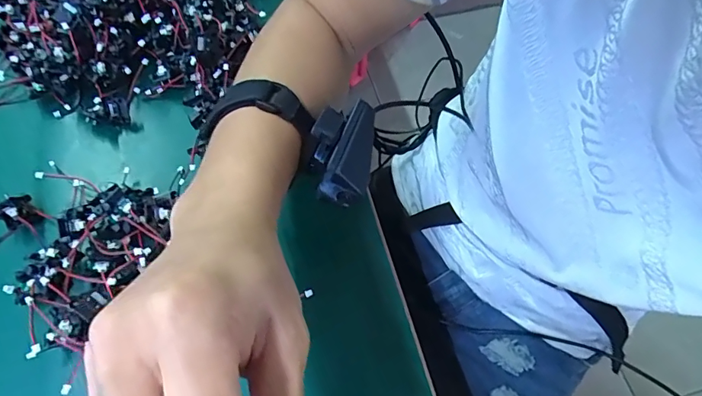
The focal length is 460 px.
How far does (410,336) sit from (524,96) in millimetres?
184

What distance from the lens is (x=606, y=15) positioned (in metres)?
0.24

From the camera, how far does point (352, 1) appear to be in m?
0.32

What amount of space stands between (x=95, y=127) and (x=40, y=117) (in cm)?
5.0

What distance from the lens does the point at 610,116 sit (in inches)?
10.55

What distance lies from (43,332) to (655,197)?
1.312 feet

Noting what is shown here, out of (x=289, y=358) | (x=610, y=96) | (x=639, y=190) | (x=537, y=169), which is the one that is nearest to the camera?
(x=289, y=358)

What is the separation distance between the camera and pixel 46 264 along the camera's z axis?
0.31m

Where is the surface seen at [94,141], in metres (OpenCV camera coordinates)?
(-0.215, -0.047, 0.382)

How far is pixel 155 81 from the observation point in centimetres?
39.1

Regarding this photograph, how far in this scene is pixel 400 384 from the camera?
1.050 feet

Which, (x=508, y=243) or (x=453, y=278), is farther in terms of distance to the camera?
(x=453, y=278)

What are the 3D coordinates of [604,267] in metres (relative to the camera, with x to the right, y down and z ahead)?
(0.194, 0.053, 0.351)

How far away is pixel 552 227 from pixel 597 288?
0.191ft

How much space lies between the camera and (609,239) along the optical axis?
0.34 m

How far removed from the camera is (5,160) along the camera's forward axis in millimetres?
385

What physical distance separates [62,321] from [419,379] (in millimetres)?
241

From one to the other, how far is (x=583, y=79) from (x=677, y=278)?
0.14 meters

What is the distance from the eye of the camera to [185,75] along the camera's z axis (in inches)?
15.27

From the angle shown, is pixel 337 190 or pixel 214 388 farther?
pixel 337 190

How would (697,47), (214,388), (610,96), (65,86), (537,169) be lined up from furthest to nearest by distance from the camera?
(65,86) > (537,169) > (610,96) > (697,47) > (214,388)

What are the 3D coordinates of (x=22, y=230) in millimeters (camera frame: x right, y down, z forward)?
(-239, 24, 333)

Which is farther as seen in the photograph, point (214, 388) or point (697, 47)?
point (697, 47)
